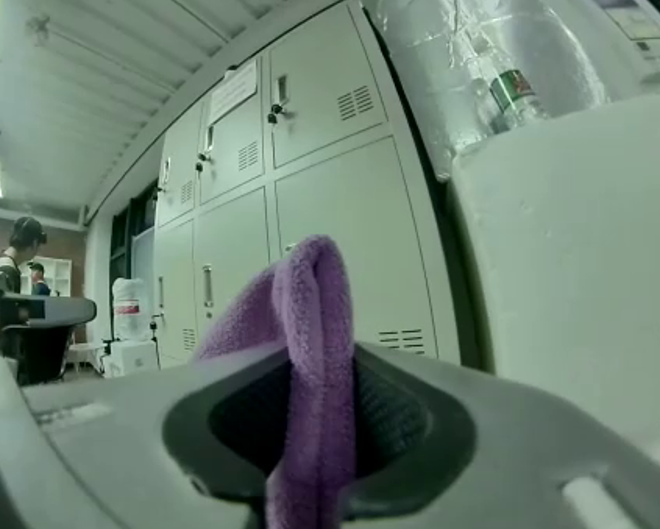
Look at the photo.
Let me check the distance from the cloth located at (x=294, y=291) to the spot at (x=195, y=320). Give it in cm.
64.0

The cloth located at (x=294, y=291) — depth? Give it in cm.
9.8

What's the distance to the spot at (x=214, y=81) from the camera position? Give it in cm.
128.3

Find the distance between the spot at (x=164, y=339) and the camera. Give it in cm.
70.2

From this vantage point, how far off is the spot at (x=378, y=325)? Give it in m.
0.376

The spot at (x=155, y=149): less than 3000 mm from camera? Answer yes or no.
Yes

